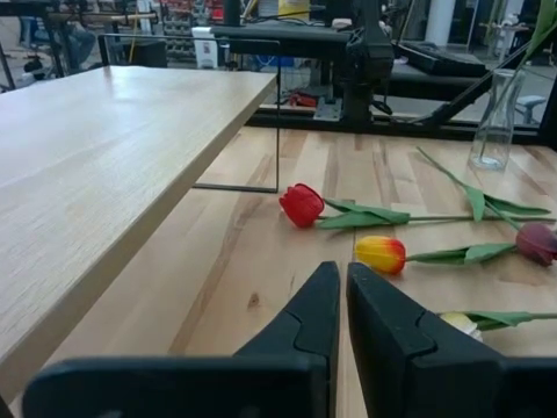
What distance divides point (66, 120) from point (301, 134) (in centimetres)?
46.7

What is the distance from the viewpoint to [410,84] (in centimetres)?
89.3

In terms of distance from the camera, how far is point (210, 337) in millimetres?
273

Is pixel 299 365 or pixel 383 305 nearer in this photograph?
pixel 299 365

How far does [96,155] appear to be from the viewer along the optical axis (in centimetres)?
19.6

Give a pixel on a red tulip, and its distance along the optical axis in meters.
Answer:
(301, 203), 0.403 meters

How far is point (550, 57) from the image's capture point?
616 mm

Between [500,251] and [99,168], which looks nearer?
[99,168]

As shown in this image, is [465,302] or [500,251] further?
[500,251]

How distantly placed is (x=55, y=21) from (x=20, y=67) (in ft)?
2.428

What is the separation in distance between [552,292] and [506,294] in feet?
0.147

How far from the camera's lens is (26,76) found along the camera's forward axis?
316.6cm

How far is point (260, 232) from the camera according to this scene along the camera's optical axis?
0.392m

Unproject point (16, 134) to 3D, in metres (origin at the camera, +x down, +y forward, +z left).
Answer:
(-0.042, 0.224, 0.147)

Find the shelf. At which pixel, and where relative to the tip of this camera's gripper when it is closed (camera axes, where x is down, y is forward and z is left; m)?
(73, 163), offset (-0.042, 0.078, 0.116)

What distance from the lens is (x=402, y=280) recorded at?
0.327m

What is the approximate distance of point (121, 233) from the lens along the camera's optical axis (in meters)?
0.133

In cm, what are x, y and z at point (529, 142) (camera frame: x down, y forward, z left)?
(-12.1, 64.3, -45.6)

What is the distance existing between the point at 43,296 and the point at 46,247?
0.083ft
